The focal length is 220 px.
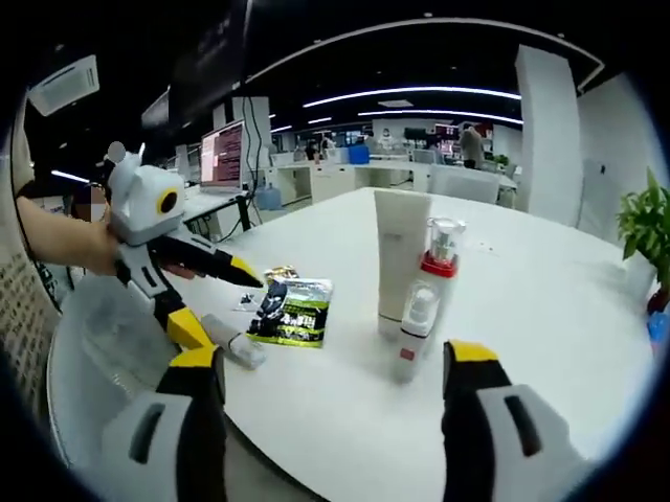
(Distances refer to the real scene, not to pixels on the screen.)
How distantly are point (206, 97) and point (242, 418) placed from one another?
0.743m

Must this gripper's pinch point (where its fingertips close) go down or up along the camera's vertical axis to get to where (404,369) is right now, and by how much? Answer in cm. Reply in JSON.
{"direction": "down", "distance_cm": 7.2}

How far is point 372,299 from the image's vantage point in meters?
0.350

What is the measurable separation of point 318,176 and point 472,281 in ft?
9.649

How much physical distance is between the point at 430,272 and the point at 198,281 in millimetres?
464

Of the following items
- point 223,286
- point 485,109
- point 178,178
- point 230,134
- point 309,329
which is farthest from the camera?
point 485,109

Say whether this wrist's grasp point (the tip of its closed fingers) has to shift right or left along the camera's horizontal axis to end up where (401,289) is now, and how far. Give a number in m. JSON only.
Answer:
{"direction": "right", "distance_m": 0.066}

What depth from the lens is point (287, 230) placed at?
67.5 cm

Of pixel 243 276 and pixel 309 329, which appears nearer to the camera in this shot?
pixel 243 276

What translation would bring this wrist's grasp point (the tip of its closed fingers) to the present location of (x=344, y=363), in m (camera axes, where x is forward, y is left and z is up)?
(0.115, -0.003, -0.083)

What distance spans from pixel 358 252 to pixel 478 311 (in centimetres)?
29.5

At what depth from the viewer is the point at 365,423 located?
0.168 metres

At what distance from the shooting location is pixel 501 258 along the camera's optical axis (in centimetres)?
41.9

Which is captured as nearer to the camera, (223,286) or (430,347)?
(430,347)

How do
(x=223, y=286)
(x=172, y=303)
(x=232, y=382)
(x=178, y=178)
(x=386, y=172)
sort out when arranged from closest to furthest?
(x=172, y=303) → (x=178, y=178) → (x=232, y=382) → (x=223, y=286) → (x=386, y=172)

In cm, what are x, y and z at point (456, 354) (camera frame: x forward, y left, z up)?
(8.2, -5.8, -4.9)

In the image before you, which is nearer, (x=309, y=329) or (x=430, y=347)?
(x=430, y=347)

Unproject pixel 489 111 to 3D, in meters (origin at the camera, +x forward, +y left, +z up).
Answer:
(3.456, -3.751, 3.331)

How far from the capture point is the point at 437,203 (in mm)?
872

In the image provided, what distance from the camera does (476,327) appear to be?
10.21 inches

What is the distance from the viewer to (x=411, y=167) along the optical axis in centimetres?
235.6

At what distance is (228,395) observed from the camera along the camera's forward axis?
195 millimetres

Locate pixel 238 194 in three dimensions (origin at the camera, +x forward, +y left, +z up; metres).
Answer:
(0.614, 0.289, 0.172)

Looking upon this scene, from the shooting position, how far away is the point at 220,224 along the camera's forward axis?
2.088 metres

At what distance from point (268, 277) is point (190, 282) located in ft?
0.655

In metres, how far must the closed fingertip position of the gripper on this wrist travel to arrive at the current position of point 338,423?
0.126

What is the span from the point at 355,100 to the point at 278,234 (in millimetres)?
5421
